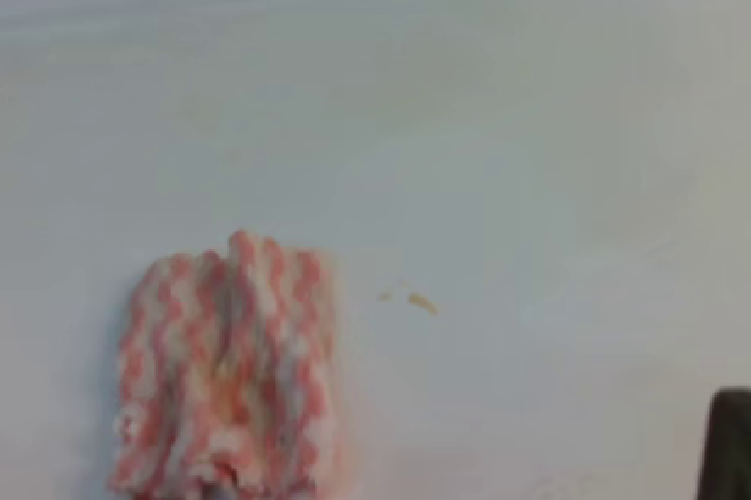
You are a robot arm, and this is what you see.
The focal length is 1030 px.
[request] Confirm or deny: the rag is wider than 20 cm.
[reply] Nope
